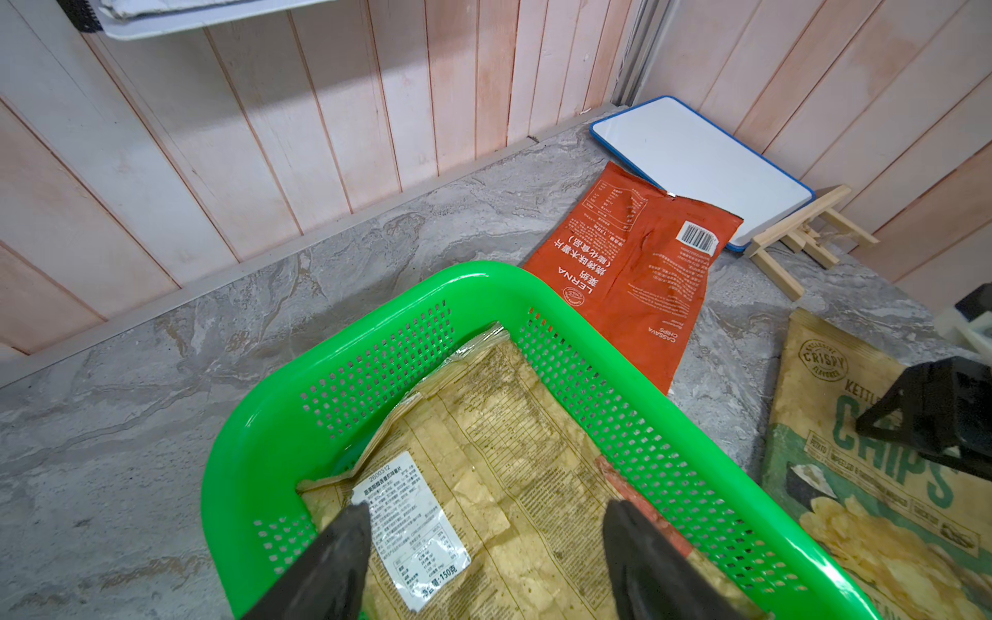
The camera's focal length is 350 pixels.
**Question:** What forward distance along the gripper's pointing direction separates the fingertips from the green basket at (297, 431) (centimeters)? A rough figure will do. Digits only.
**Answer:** 12

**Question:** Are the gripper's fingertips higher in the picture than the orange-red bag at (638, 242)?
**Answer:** no

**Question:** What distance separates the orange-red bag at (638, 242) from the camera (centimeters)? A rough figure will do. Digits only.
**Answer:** 44

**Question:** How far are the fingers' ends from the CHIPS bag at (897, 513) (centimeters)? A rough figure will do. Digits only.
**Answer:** 45

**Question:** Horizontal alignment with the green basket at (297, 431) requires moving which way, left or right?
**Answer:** left

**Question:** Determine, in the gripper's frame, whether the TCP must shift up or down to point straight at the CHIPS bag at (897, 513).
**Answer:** down

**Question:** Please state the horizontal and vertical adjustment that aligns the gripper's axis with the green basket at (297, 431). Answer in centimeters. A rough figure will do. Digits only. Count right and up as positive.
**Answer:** -13, -9

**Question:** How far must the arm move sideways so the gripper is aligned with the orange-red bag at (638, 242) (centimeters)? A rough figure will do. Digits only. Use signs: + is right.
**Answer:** 19

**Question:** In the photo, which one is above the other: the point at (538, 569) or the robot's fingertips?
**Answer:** the robot's fingertips

